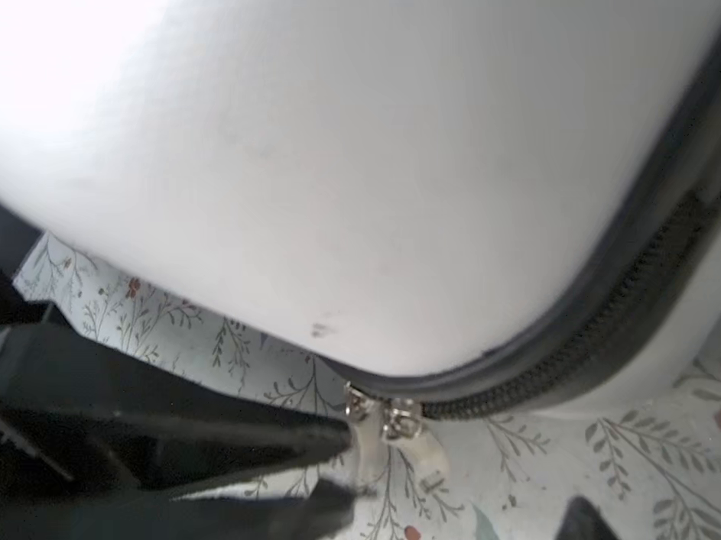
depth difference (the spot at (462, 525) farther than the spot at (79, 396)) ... 7.8 centimeters.
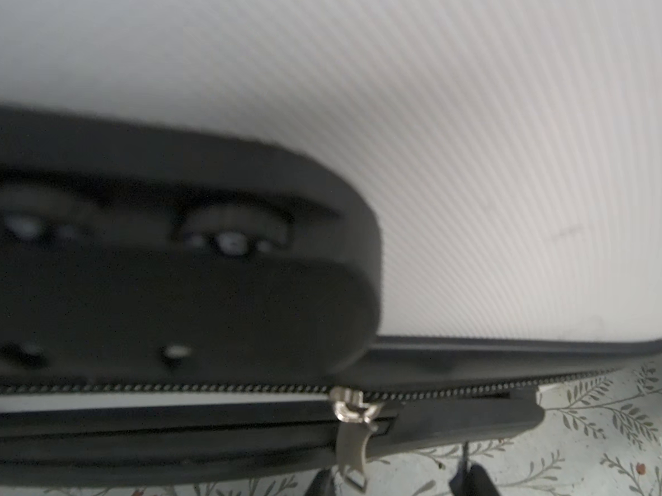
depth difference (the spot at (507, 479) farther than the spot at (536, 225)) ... 11.6 centimeters.
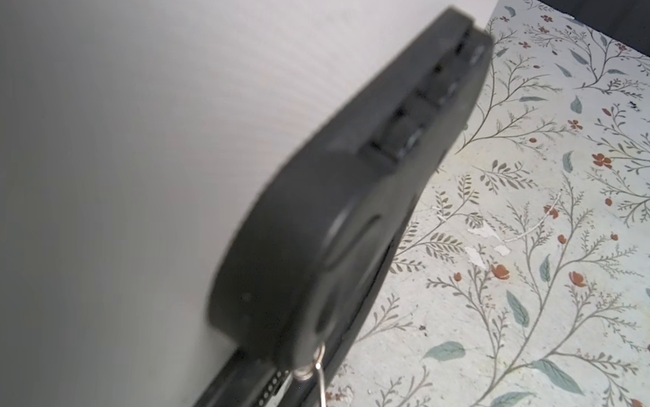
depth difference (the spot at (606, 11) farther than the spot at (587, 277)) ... 30.1 centimeters.
